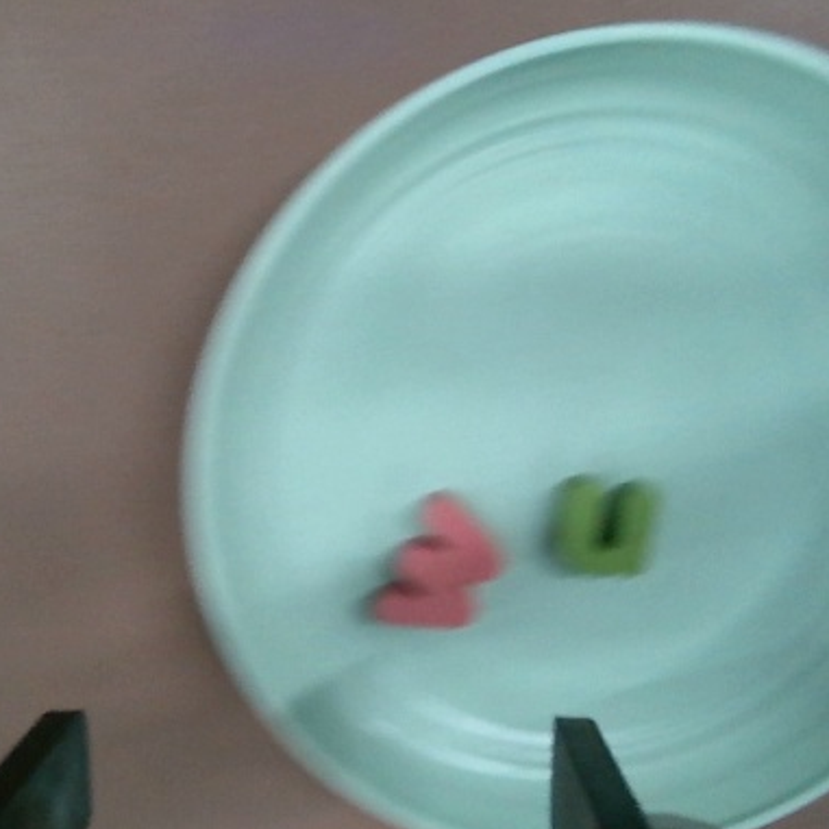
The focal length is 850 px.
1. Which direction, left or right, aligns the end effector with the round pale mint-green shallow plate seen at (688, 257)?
right
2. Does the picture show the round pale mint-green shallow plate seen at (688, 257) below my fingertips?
no
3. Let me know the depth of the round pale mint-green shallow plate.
around 0.203 metres
